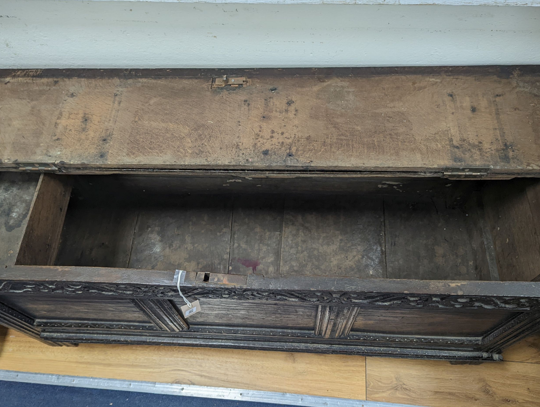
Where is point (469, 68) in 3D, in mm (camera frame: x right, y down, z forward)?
(637, -430, 1250)

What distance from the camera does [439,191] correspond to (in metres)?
1.55

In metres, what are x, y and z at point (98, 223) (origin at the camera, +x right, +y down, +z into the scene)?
(-0.72, 0.08, 1.67)

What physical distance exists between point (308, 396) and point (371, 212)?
0.78 metres

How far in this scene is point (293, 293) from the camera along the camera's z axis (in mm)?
1101

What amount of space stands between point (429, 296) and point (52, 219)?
1228 millimetres

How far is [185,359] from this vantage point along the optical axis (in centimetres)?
169

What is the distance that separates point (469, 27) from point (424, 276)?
2.89ft

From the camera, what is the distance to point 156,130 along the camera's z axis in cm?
125

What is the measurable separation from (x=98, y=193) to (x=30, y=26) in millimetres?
647

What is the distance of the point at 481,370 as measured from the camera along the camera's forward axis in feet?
5.19

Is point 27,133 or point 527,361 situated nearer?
point 27,133

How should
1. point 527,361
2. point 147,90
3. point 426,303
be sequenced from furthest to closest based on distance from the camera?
point 527,361
point 147,90
point 426,303

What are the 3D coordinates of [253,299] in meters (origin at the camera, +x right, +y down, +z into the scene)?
(-0.05, 0.28, 1.17)

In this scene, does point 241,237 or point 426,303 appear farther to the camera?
point 241,237

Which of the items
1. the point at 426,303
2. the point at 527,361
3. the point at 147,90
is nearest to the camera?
the point at 426,303

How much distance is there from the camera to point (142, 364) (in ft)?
5.58

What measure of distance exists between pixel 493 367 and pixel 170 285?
1335 millimetres

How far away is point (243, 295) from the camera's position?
113 cm

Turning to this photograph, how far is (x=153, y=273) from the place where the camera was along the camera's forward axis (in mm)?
1092

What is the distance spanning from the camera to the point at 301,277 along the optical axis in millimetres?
1075

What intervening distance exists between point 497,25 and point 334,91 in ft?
1.63

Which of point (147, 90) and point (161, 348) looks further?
point (161, 348)
